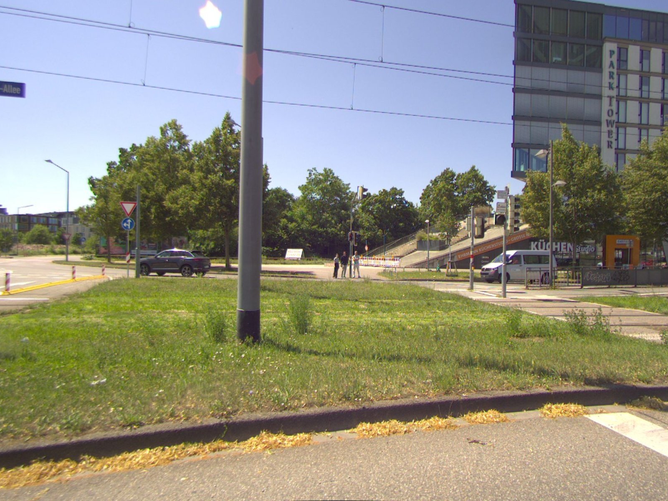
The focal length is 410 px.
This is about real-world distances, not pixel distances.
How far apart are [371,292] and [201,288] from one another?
5.64m

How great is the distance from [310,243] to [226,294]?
54.5m

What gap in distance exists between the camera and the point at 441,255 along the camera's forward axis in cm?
4466

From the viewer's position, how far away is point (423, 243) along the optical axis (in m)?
50.0

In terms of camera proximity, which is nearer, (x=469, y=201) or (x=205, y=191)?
(x=205, y=191)

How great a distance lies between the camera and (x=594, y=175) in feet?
95.1

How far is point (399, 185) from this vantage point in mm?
76269

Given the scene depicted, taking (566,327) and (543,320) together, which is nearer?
(566,327)

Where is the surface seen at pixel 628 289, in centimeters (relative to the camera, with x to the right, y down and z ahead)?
(1267, 162, 1748)

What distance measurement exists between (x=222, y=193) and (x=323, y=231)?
126 feet

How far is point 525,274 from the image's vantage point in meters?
26.2

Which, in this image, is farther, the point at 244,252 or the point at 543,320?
the point at 244,252

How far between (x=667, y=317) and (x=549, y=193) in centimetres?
2200

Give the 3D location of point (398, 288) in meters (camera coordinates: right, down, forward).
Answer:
(2.43, 1.38, 15.44)

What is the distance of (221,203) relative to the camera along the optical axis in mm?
33628

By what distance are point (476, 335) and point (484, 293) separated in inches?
345

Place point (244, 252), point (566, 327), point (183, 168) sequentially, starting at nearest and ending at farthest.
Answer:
point (566, 327) < point (183, 168) < point (244, 252)

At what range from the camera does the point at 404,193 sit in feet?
251

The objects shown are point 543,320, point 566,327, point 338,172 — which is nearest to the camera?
point 566,327

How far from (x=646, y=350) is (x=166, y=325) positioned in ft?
24.4

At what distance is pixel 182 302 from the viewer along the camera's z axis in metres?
10.0

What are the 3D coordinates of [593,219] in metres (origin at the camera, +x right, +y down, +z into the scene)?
(19.89, -2.25, 31.28)

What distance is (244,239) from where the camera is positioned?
207 ft
